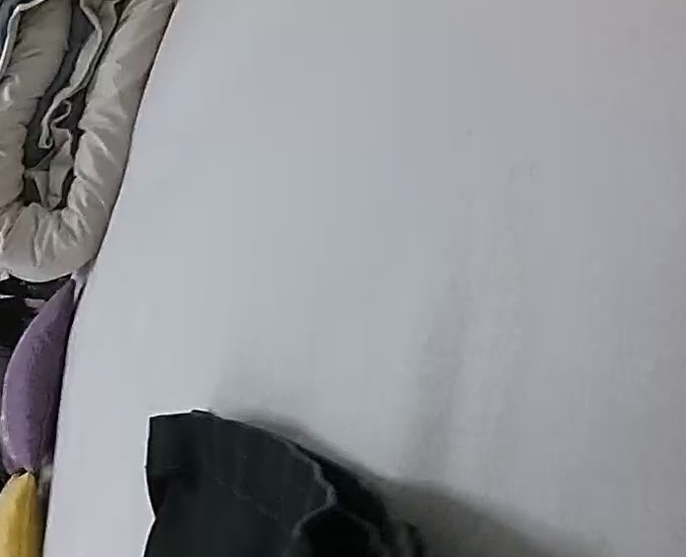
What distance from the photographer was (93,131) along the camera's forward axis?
88.2 centimetres

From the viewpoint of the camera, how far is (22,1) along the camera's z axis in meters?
0.863

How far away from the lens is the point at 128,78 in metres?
0.896

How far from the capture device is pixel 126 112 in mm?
892

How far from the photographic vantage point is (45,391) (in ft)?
3.593

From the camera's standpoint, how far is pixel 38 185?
2.951 ft

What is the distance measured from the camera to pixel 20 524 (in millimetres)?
987

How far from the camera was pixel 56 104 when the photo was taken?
895mm
